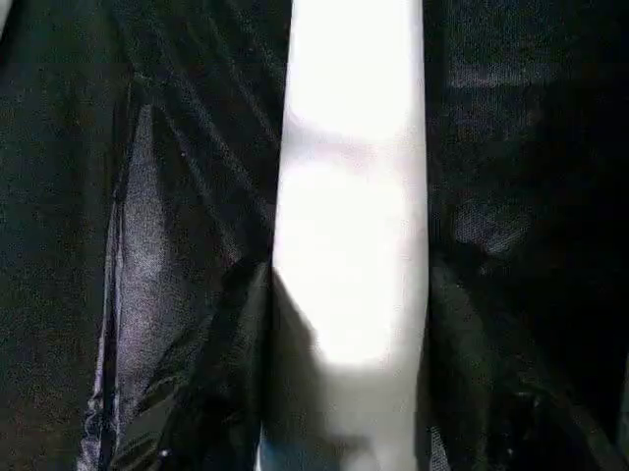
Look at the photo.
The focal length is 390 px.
distance from camera to the spot at pixel 390,420? 0.086 m
distance camera the spot at pixel 377,431 0.085 m
Taking depth into account, what's the distance between the spot at pixel 377,431 and the spot at pixel 390,420? 0.004 m
